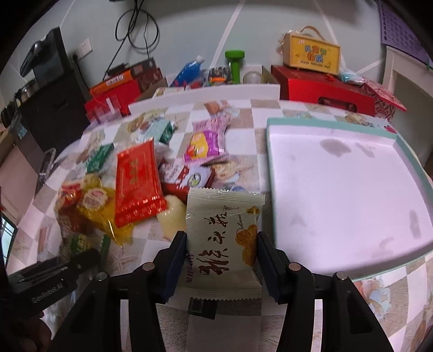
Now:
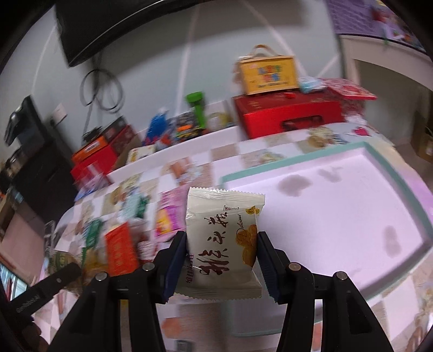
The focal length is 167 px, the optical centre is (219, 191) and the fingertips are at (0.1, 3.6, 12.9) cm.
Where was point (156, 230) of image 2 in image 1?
[184, 155]
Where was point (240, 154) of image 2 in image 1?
[280, 108]
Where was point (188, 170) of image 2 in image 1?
[225, 109]
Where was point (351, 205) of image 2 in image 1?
[383, 180]
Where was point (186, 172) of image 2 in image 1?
[223, 111]
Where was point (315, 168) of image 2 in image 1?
[353, 141]
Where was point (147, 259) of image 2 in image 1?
[170, 182]
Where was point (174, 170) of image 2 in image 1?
[208, 108]
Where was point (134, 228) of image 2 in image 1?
[156, 150]
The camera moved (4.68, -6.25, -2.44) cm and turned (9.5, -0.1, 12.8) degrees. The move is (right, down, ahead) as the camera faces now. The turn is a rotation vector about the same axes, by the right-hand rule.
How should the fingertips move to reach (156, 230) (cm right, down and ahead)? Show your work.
Match in image 1: (184, 155)
Lens distortion: too large to triangulate
Estimated depth ≈ 23.8 cm
Right of the camera ≈ -9.7 cm
Down from the camera ≈ 6.1 cm
Offset = (right, down, depth) - fingertips = (-9.7, 6.1, 23.8) - (0.1, 3.6, 12.9) = (-9.8, 2.5, 10.9) cm
Between the fingers? no
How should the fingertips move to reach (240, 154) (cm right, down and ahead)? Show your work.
Match in image 1: (280, 108)
Lens distortion: too large to triangulate
Estimated depth ≈ 33.8 cm
Right of the camera ≈ 4.4 cm
Down from the camera ≈ -7.7 cm
Offset = (right, down, depth) - fingertips = (4.4, -7.7, 33.8) - (0.1, 3.6, 12.9) = (4.3, -11.3, 20.9) cm
Between the fingers? no
